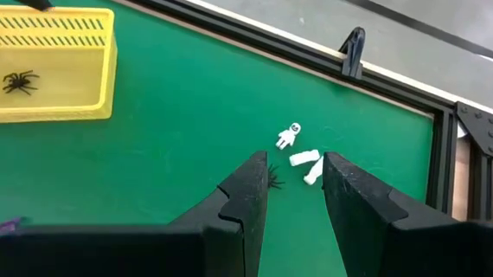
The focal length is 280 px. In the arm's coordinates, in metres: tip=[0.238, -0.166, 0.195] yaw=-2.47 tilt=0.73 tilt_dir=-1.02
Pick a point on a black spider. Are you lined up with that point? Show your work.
Black spider: pixel (18, 81)
Going straight down, the gripper lands at: (264, 204)
Gap right in the image ≈ -0.270 m
Gap up in the image ≈ 0.124 m
Image right, in the arm's axes = (cos(yaw), sin(yaw)) = (cos(-2.47), sin(-2.47)) = (-0.783, -0.622)
Image up, in the arm's axes = (-sin(yaw), cos(yaw)) = (0.622, -0.783)
Move = gap right × image right + gap up × image up = -0.270 × (-0.783, -0.622) + 0.124 × (0.622, -0.783) = (0.289, 0.071) m
Target = tip + move = (0.238, -0.166) + (0.289, 0.071) = (0.527, -0.095) m
Distance to move = √(0.289² + 0.071²) = 0.298 m
Lined up (within 0.02 m)? 0.298 ≥ 0.02, so no
